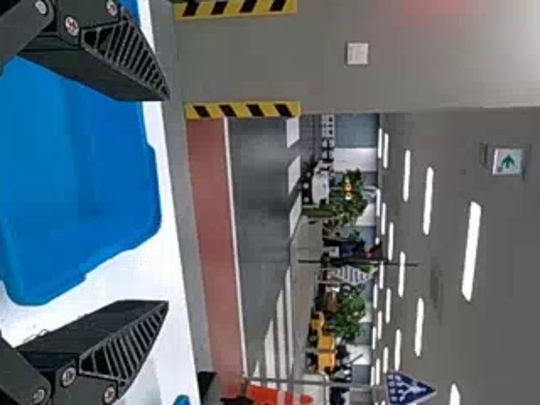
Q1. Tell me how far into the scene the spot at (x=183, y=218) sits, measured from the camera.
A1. 257.2 centimetres

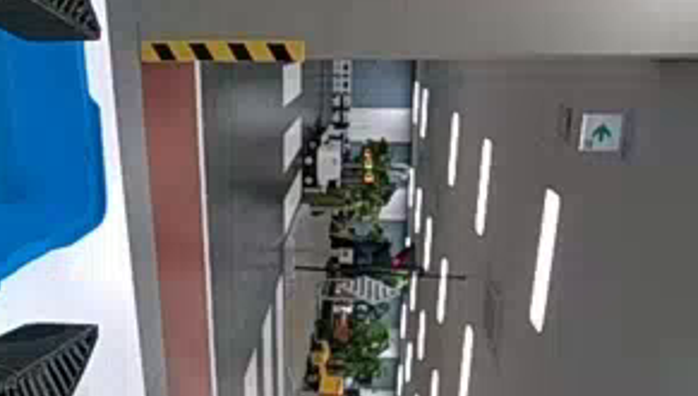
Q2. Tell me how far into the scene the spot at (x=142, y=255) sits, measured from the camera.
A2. 253.7 centimetres

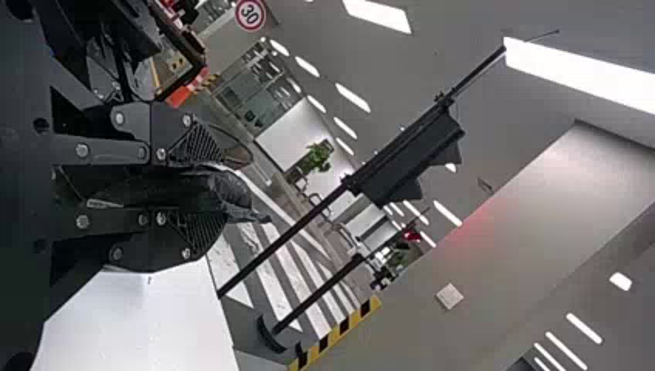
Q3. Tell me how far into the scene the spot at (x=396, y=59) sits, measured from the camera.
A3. 440.1 centimetres

